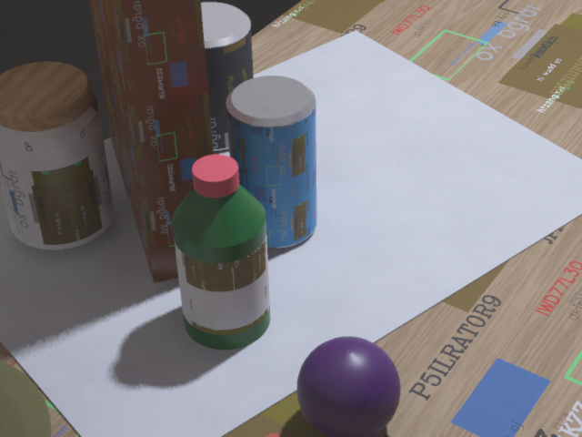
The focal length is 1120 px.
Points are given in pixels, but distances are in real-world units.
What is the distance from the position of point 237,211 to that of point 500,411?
0.219 meters

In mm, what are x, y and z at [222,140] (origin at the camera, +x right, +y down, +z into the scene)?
(-59, -67, 967)

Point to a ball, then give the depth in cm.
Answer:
[348,388], 68.4 cm

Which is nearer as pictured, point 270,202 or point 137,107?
point 137,107

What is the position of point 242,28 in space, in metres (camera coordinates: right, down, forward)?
(-0.040, -0.157, 0.924)

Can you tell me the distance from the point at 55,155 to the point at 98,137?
4.1 cm

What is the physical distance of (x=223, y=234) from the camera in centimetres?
73.1

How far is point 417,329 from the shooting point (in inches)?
31.68

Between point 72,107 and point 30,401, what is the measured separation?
8.34 inches

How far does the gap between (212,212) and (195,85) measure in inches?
3.50

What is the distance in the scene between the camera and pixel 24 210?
85.2 cm

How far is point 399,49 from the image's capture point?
43.63 inches

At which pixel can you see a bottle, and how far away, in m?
(222, 258), 0.737 m

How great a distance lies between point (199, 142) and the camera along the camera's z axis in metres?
0.779

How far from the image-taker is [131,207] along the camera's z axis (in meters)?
0.914

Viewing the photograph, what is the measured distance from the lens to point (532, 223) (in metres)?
0.892

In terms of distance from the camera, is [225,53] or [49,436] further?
[225,53]

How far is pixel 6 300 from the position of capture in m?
0.835
